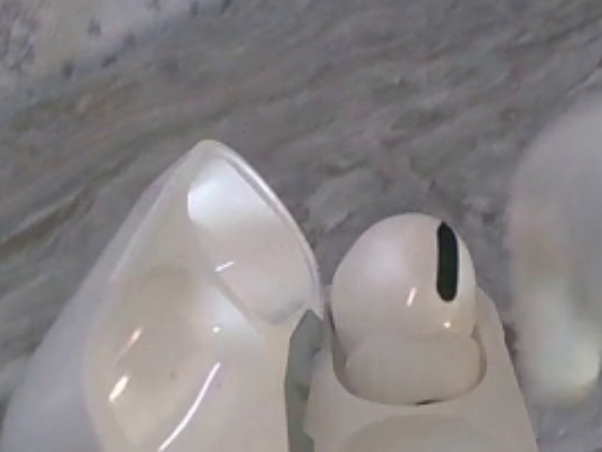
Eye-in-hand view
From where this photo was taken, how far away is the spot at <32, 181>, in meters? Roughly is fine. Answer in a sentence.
In camera coordinates, the spot at <32, 181> has a depth of 0.50m.

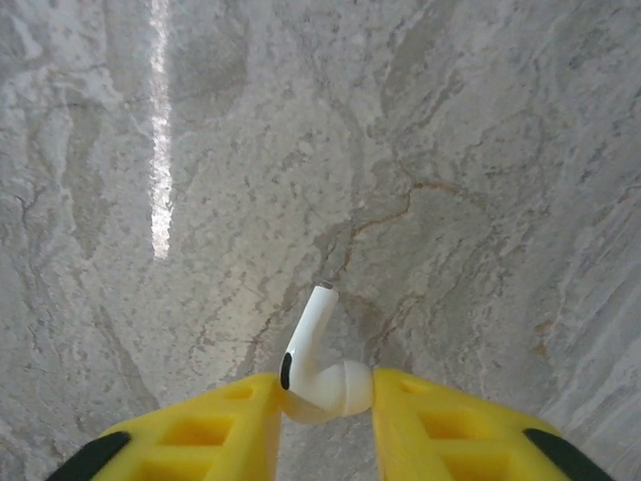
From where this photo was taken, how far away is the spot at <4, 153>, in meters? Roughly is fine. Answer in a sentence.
In camera coordinates, the spot at <4, 153> has a depth of 0.09m.

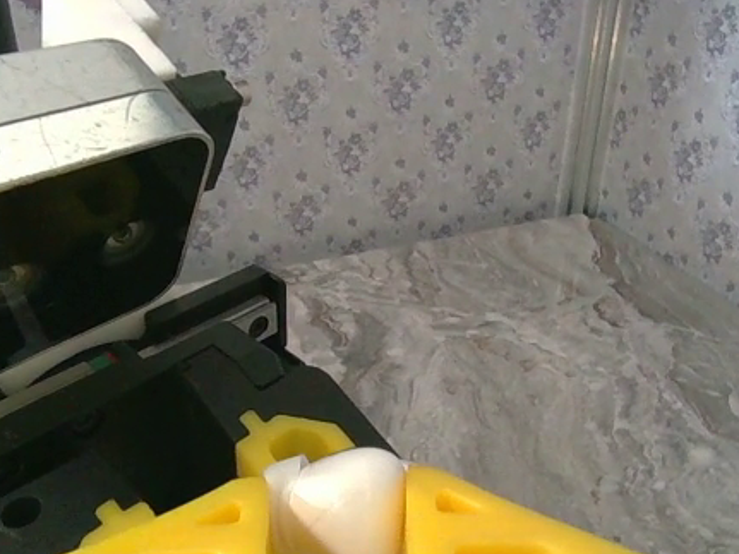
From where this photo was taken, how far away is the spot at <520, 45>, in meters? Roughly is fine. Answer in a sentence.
In camera coordinates, the spot at <520, 45> has a depth of 0.74m.

